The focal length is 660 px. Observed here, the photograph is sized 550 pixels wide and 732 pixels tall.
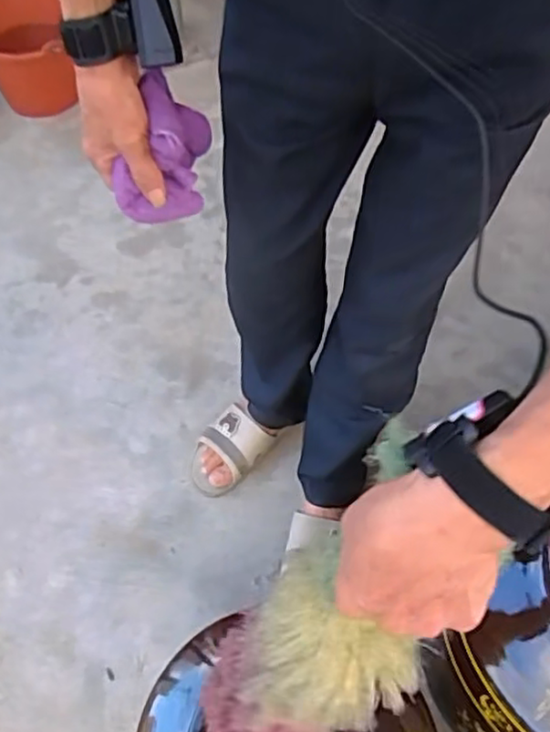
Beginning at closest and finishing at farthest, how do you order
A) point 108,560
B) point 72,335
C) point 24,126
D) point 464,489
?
point 464,489
point 108,560
point 72,335
point 24,126

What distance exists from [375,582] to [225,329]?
914mm

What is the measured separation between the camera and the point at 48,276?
52.37 inches

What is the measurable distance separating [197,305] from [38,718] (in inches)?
29.56

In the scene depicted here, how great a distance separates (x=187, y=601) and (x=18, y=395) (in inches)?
19.20

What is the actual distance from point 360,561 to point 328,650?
140mm

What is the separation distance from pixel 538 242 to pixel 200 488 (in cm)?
89.7

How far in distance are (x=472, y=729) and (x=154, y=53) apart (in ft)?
2.346

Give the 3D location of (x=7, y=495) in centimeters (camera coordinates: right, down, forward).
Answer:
(-44.0, 21.3, 105.8)

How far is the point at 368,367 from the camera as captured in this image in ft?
2.586

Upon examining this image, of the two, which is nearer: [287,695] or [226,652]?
[287,695]

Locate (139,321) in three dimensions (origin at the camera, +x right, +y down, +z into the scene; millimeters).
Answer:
(-264, -86, 1267)

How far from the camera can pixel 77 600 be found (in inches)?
38.45

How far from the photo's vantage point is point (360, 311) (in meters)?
0.761

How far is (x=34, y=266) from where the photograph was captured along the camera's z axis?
1.345 m

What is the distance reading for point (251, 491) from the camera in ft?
3.437

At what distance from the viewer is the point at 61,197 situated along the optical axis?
4.730 feet

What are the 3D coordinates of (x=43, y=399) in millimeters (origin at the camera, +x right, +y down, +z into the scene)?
(-417, 61, 1164)

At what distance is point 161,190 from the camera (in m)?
0.623

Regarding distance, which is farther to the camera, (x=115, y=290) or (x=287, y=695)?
(x=115, y=290)

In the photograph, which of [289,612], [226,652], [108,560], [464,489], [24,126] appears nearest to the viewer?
[464,489]

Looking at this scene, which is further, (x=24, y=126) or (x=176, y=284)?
(x=24, y=126)

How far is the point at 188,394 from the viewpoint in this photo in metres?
1.177
